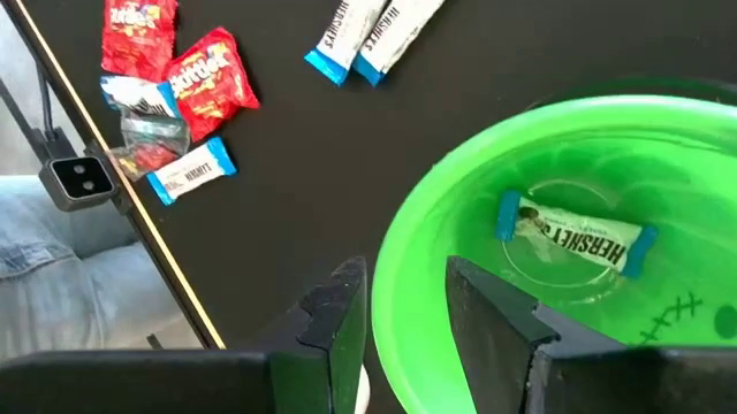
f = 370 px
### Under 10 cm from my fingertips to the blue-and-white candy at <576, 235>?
no

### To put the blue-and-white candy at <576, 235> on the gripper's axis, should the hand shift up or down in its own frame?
down

